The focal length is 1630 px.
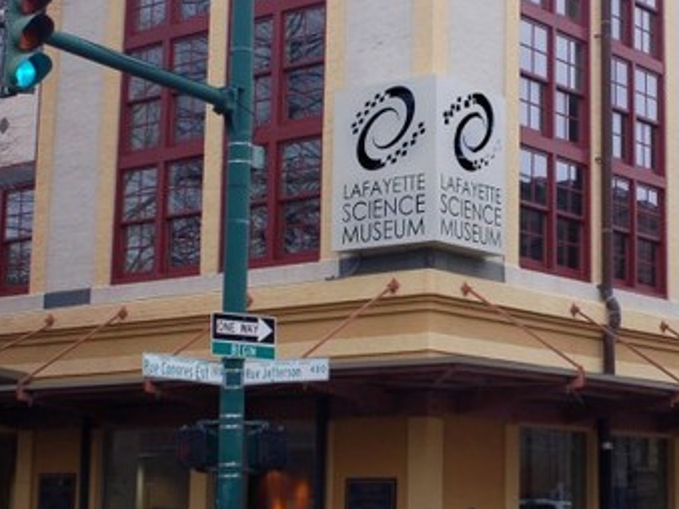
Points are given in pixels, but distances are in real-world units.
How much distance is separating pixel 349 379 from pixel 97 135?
8276 millimetres

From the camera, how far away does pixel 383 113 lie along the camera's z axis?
71.8 ft

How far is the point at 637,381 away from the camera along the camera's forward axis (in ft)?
70.2

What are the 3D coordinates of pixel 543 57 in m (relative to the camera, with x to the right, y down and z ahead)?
(3.02, -2.92, 23.94)

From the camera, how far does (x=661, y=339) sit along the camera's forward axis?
989 inches

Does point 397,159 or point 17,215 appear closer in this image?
point 397,159

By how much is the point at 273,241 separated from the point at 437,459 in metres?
4.19

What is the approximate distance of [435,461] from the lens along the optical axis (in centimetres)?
2105

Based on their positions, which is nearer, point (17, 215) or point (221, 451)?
point (221, 451)

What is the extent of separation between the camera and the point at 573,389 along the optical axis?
67.4 ft

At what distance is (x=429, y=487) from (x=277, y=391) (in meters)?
2.54

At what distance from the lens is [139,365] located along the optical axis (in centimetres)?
2463

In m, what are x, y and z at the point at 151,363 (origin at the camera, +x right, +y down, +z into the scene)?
(-1.87, 1.08, 16.63)

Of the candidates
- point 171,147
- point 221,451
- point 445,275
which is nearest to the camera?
point 221,451

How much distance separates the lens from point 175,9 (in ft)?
84.2

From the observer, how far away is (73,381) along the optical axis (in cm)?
2342

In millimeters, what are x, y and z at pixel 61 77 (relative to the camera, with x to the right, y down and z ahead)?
(-4540, -2912, 27143)

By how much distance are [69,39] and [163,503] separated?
444 inches

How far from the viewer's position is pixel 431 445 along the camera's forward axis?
69.0 feet

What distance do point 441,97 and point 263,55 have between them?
3.87 metres

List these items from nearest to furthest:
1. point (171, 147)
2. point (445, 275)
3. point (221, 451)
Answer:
point (221, 451)
point (445, 275)
point (171, 147)

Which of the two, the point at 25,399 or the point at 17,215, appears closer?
the point at 25,399

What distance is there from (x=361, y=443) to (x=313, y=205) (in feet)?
11.3
